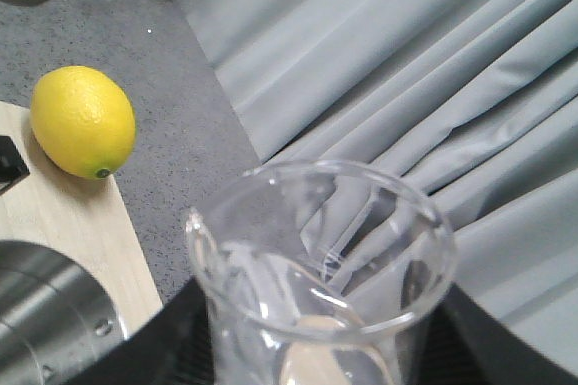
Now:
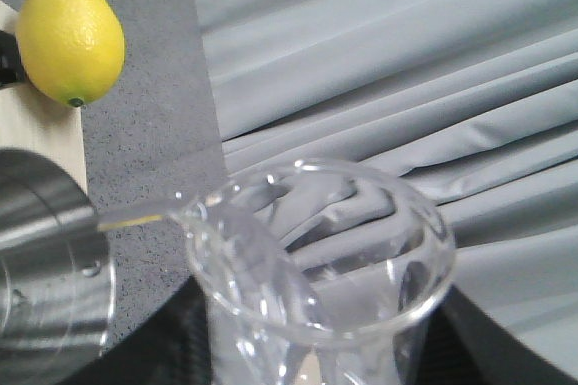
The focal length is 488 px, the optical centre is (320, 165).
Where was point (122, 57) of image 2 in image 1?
[132, 118]
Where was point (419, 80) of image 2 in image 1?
[431, 41]
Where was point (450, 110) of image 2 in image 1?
[470, 61]
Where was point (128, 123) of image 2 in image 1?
[165, 175]
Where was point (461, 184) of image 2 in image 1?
[506, 130]
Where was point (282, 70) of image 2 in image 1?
[296, 78]
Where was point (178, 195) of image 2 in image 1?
hidden
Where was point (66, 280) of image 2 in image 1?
[84, 344]
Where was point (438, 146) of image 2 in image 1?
[469, 100]
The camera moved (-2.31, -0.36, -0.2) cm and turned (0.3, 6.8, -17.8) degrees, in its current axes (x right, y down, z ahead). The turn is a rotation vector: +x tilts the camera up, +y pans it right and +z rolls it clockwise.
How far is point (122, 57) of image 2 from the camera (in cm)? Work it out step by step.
In image 1: (132, 118)
Lens distortion: small
Corrected for the turn = (132, 118) rotated by (-0.3, -6.8, 17.8) degrees = (88, 51)
Disparity in x = 88 - 122 = -34 px
Pixels from centre = 88 - 320 = -232 px
Depth = (focal length * move right - pixels from centre * move ahead) / disparity = (488 * (-2.31) - (-232) * (-0.2)) / (-34) = (-1127.28 - 46.4) / (-34) = -1173.68 / (-34) = 34.5 cm
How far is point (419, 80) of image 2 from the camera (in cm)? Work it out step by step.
In image 1: (431, 41)
Lens distortion: small
Corrected for the turn = (431, 41) rotated by (-0.3, -6.8, 17.8) degrees = (403, 77)
Disparity in x = 403 - 419 = -16 px
Pixels from centre = 403 - 320 = 83 px
Depth = (focal length * move right - pixels from centre * move ahead) / disparity = (488 * (-2.31) - 83 * (-0.2)) / (-16) = (-1127.28 - (-16.6)) / (-16) = -1110.68 / (-16) = 69.4 cm
